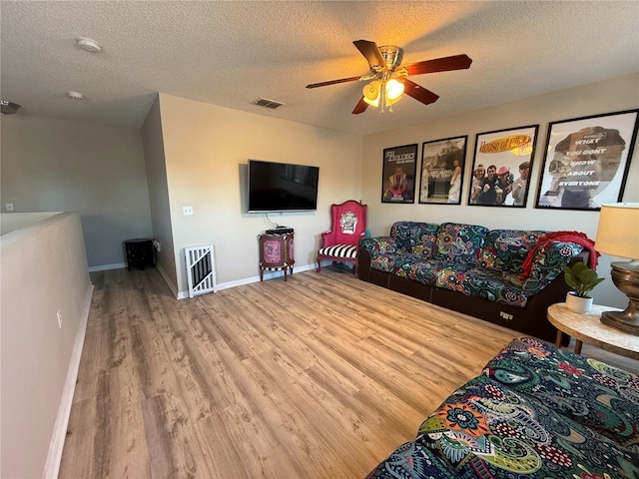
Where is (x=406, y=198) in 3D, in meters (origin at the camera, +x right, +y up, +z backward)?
(1.49, 0.71, -4.29)

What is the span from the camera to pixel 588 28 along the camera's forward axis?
5.73ft

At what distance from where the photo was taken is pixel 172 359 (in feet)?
6.87

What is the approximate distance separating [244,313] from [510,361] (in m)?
2.46

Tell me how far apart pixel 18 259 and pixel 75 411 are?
1.05 metres

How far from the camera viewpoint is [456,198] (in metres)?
3.68

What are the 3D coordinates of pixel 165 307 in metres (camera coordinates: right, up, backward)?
(-1.86, -0.82, -3.03)

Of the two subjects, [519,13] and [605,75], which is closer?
[519,13]

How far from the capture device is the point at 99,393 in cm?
174

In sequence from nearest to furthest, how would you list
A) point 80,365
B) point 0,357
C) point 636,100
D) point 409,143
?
point 0,357, point 80,365, point 636,100, point 409,143

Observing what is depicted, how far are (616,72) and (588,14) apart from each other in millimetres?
1287

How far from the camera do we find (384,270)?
3.65m

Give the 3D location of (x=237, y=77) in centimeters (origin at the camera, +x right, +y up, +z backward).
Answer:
(-81, 160, -249)

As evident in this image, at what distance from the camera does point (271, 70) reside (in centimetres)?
235

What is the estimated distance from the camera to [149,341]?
234 centimetres

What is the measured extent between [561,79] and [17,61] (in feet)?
16.2

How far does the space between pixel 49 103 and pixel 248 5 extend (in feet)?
11.0

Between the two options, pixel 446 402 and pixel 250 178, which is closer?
pixel 446 402

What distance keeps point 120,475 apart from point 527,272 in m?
3.51

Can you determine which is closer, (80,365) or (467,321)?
(80,365)

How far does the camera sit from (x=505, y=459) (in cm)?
83

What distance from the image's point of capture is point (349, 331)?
2.53 meters

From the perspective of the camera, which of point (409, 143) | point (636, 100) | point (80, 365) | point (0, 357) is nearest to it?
point (0, 357)
